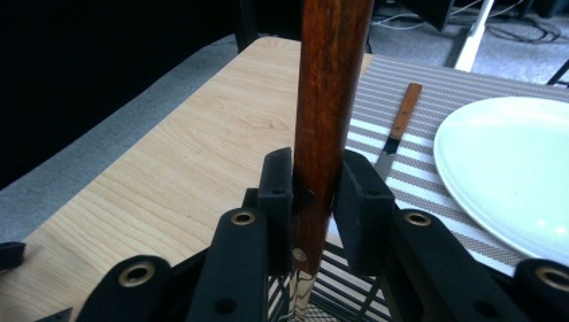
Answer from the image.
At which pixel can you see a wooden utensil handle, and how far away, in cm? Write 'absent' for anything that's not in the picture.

(332,86), 7.4 cm

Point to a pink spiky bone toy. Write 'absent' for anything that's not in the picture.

absent

